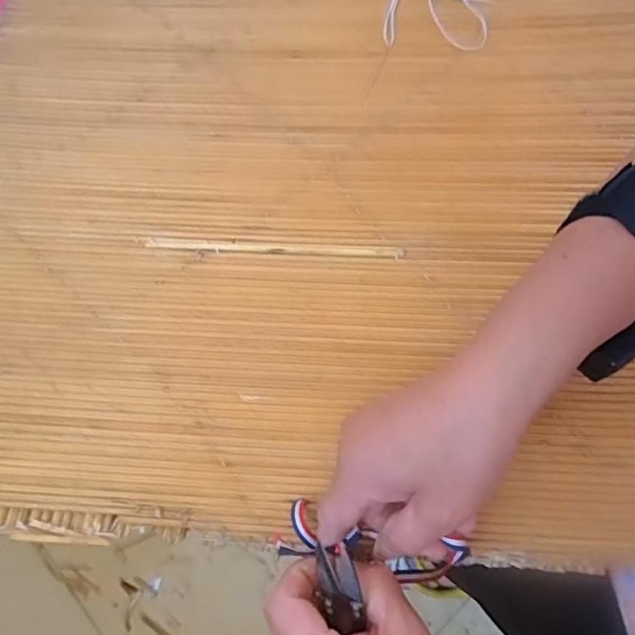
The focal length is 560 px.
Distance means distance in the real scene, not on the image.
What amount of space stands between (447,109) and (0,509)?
1.298 ft

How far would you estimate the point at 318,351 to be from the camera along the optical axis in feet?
1.172

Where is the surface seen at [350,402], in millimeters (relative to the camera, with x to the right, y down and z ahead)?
(22, 53, 342)

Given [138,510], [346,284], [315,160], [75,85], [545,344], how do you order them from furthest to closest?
[75,85]
[315,160]
[346,284]
[138,510]
[545,344]

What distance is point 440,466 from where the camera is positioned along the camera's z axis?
236mm

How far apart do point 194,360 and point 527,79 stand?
31.7 cm

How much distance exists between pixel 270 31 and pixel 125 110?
13.0 centimetres

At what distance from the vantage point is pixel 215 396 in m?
0.353

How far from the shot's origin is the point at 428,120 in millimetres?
416

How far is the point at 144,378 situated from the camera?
0.362 meters

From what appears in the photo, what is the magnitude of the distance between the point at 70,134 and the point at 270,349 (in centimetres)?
23.4

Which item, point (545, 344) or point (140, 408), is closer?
point (545, 344)

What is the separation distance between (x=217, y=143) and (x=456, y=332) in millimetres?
227

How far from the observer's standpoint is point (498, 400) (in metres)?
0.236

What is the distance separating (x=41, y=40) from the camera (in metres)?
0.482

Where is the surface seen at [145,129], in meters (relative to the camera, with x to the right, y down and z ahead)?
(-0.126, -0.139, 0.442)

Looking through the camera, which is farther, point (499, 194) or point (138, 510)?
point (499, 194)

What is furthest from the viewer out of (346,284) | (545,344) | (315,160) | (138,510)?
(315,160)

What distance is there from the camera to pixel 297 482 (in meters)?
0.327

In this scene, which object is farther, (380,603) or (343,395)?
(343,395)

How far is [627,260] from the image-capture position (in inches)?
9.59

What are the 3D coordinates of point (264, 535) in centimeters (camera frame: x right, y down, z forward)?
(-2.9, 12.6, 31.7)

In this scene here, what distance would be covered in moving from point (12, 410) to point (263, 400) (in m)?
0.154
